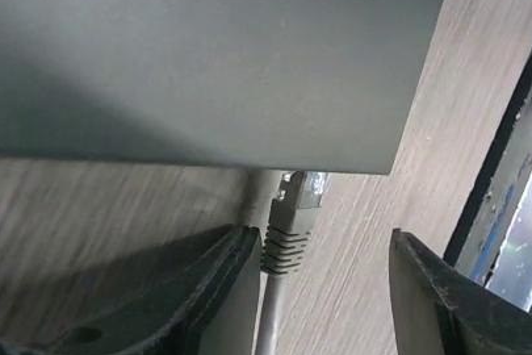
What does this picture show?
A grey cable connector sits at the edge of a flat grey object on a wood-grain surface, with dark gripper fingers on either side of the cable.
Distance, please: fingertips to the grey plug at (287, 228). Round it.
1 cm.
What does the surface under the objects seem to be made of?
It seems to be made of wood or a wood-look material.
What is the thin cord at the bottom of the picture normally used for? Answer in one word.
Connecting
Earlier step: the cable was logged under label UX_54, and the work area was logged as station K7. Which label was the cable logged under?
The cable was logged under label UX_54.
